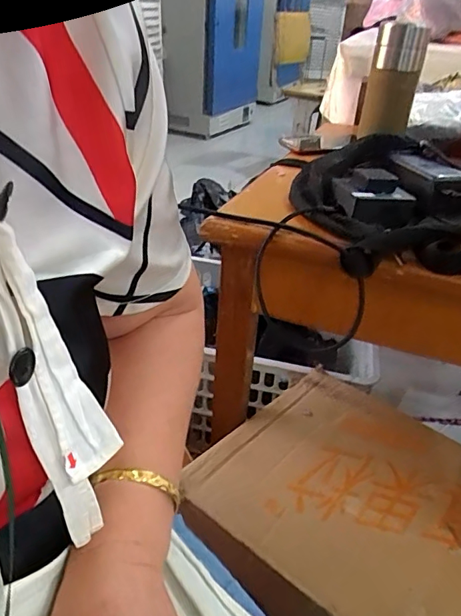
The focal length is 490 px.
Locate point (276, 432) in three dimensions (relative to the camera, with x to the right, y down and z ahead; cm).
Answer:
(6.2, 16.7, 66.0)

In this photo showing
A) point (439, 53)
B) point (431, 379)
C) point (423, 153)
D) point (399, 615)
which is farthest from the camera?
point (431, 379)

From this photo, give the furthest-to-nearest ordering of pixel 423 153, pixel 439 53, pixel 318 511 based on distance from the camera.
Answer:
pixel 439 53 > pixel 423 153 > pixel 318 511

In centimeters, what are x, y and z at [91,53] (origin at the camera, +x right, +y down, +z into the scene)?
(-6.0, -11.0, 21.2)

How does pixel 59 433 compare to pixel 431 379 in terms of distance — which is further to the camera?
pixel 431 379

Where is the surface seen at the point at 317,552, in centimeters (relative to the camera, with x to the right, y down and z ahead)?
(9.3, 26.0, 52.3)

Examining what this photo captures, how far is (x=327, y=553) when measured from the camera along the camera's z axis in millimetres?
520

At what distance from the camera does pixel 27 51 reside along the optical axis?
192 mm

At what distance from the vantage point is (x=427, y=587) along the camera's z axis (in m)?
0.490

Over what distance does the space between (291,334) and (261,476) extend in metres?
0.459

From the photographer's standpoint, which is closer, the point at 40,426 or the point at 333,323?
the point at 40,426

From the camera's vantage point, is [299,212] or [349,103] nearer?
[299,212]

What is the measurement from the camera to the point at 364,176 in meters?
0.560

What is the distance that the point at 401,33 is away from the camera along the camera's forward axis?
0.667 m

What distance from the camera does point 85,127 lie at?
21.9 cm

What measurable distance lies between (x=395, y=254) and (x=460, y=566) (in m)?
0.326

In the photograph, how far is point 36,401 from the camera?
19.9cm

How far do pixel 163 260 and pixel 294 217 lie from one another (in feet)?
0.878

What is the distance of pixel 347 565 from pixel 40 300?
457 millimetres

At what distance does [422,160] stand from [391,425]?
35.4cm

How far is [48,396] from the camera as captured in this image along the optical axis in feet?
0.670

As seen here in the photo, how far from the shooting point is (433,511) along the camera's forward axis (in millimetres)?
553

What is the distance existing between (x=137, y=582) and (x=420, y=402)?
1.025 m
